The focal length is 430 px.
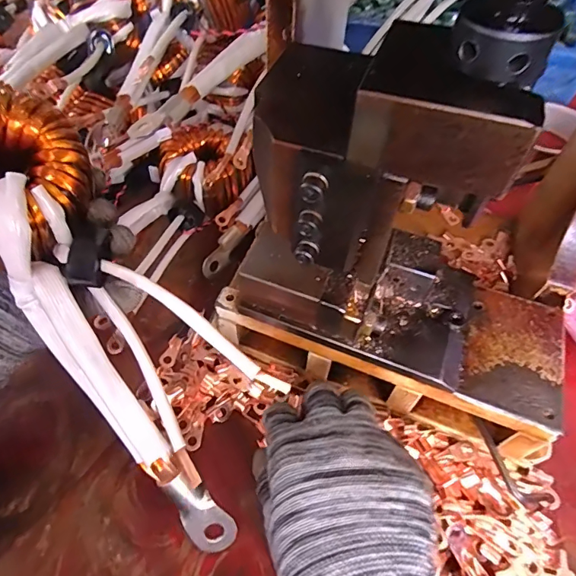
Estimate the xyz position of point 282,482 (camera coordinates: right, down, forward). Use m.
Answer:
(-0.004, 0.090, 0.213)

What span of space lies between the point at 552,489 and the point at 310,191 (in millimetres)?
253

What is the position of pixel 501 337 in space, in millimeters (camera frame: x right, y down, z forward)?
(126, 28, 280)

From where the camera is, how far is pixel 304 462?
215 mm

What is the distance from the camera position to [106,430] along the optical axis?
29.3 centimetres

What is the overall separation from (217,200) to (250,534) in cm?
24.9

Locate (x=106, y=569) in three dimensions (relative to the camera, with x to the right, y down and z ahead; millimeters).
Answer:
(-105, 160, 254)

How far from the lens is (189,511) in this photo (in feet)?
0.755

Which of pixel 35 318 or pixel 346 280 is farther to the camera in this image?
pixel 346 280

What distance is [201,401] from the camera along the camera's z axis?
0.305m

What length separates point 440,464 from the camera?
0.294m

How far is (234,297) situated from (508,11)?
20.7 centimetres

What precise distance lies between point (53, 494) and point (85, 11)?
15.59 inches

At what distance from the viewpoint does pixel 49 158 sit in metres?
0.185

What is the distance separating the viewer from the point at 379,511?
0.207 meters

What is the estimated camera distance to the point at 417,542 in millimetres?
207

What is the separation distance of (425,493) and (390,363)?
0.067 metres

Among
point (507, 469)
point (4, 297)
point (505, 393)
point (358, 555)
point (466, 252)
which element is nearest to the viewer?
point (358, 555)

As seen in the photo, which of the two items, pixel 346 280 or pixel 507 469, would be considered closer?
pixel 346 280

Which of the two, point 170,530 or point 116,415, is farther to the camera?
point 170,530

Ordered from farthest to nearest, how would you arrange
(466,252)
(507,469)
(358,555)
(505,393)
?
(466,252)
(507,469)
(505,393)
(358,555)

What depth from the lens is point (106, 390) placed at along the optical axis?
21.2 cm
